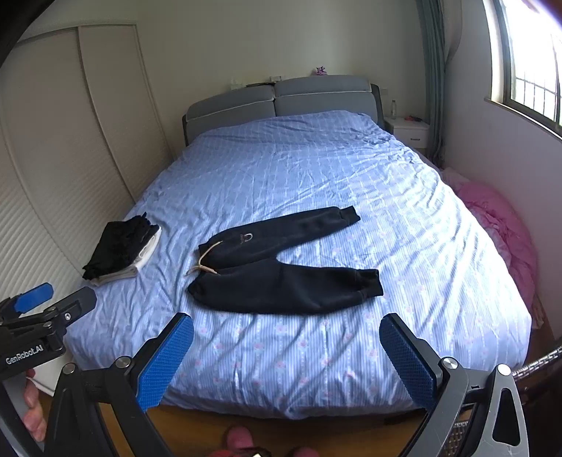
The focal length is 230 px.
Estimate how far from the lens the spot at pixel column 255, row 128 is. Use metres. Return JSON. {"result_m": 1.63}
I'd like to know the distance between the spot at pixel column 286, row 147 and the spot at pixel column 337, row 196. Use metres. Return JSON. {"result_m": 0.62}
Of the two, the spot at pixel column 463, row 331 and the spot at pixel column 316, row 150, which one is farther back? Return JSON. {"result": "spot at pixel column 316, row 150"}
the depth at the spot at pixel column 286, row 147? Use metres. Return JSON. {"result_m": 1.29}
